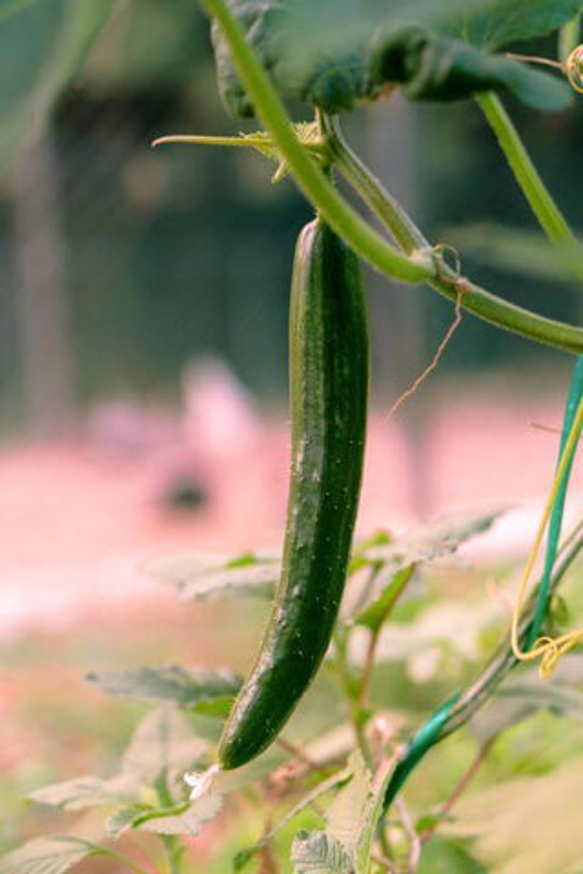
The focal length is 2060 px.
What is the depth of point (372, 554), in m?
0.963
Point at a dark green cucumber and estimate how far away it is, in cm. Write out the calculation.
Position in the image: (312, 487)
Edges: (263, 749), (345, 246)
Size in pixels = sqrt((345 - 263)^2 + (749 - 246)^2) = 510 px
Real size ≈ 19.5 cm
Depth = focal length * real size / size in pixels = 2060 * 19.5 / 510 = 78.8 cm
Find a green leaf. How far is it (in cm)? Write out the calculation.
Position in the image: (456, 70)
Edges: (370, 51), (569, 93)
Size in pixels = sqrt((569 - 370)^2 + (93 - 51)^2) = 203 px
Real size ≈ 6.7 cm
Depth = focal length * real size / size in pixels = 2060 * 6.7 / 203 = 68.0 cm
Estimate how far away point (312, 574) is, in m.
0.789
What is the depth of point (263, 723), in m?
0.789
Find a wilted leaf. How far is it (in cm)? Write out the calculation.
Position in the image: (170, 685)
Edges: (86, 678), (239, 687)
Size in pixels = sqrt((239 - 86)^2 + (687 - 678)^2) = 153 px
Real size ≈ 6.9 cm
Depth = focal length * real size / size in pixels = 2060 * 6.9 / 153 = 92.9 cm
